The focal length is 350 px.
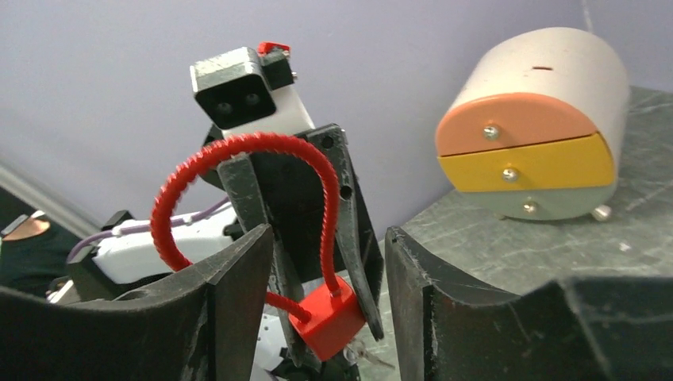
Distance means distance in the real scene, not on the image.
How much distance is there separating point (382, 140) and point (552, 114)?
35.2 centimetres

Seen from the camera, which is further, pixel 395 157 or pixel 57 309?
pixel 395 157

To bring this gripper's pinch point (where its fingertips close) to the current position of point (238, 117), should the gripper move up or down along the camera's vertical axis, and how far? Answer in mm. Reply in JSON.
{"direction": "up", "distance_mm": 65}

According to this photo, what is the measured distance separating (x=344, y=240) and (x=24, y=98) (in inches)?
27.20

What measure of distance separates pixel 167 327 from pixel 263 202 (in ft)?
0.50

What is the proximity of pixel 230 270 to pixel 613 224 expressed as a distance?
1.888 feet

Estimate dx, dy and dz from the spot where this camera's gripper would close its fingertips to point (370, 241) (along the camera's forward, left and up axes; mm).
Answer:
(83, -24, -17)

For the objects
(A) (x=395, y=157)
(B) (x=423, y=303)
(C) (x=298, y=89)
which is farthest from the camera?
(A) (x=395, y=157)

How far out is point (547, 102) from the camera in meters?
0.40

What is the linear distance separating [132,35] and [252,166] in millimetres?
511

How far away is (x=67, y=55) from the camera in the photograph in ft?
1.85

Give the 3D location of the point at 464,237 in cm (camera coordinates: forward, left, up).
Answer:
(64.5, -22.9, -9.2)

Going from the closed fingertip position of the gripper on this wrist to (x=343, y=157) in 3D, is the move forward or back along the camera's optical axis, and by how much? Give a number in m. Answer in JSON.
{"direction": "forward", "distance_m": 0.061}

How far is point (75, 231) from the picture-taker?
0.67 metres

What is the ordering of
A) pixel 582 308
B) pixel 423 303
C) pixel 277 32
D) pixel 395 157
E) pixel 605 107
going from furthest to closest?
pixel 395 157
pixel 277 32
pixel 605 107
pixel 423 303
pixel 582 308

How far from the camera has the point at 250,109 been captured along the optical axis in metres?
0.22

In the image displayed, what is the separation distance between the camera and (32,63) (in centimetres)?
56.1

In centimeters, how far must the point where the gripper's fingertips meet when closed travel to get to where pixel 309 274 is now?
10.4

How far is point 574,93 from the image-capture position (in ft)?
1.33

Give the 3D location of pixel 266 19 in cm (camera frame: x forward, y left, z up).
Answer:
(58.7, 13.1, 29.0)

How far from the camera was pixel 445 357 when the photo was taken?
0.07m

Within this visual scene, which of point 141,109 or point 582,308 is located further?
point 141,109

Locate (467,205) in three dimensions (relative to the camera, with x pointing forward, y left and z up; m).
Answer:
(0.701, -0.253, -0.033)

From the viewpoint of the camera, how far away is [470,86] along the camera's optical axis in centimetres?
50.7

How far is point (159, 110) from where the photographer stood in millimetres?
623

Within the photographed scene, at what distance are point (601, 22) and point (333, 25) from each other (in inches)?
20.12

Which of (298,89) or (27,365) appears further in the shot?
(298,89)
